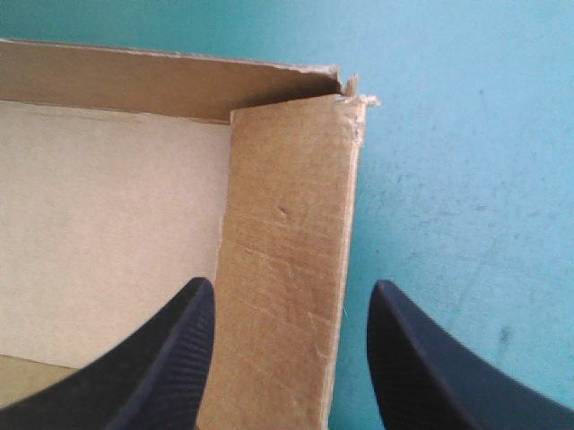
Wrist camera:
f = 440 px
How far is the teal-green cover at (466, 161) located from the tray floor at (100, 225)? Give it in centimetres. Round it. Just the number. 24
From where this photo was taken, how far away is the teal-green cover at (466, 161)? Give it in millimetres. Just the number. 273
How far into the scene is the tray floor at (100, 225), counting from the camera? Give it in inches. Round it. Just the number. 12
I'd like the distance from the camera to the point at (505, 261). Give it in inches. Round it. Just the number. 11
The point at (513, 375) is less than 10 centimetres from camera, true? no
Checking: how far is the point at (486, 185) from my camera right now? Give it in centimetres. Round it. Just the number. 27
